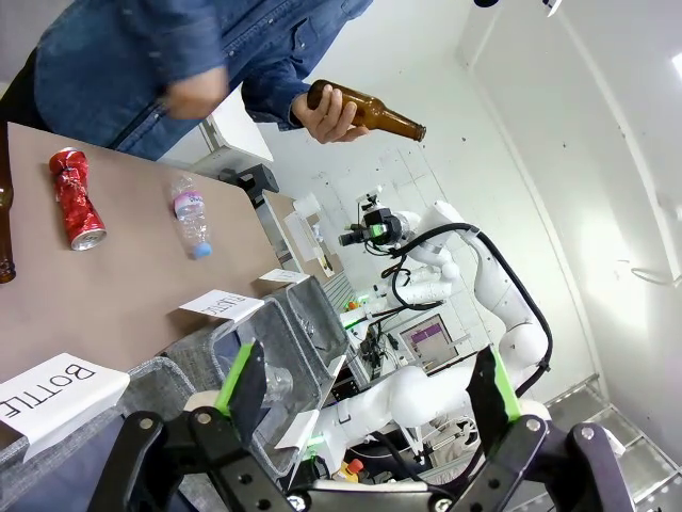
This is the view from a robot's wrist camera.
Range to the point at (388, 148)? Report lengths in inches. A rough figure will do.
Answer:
138 inches.
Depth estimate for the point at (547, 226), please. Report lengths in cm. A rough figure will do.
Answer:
333 centimetres.
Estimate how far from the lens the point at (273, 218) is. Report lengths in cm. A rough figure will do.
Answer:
198 centimetres.
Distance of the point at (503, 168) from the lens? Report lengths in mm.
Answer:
3385 millimetres.
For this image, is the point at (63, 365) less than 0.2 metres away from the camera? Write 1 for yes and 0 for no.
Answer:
0
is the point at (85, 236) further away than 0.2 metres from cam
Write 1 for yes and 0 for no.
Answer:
1
